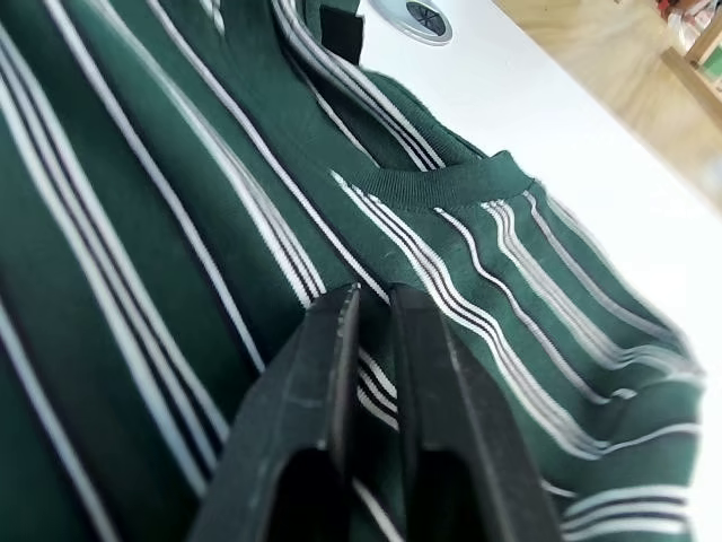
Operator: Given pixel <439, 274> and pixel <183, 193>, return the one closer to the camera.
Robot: pixel <183, 193>
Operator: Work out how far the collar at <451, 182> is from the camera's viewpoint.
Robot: 14.2 cm
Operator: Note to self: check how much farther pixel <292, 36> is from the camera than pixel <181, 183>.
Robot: 5.1 cm
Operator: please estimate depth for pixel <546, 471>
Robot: 11.0 cm
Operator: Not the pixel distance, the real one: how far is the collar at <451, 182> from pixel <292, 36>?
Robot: 8.9 cm
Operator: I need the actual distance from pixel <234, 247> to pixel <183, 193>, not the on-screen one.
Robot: 1.9 cm
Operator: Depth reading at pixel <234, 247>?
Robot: 8.9 cm
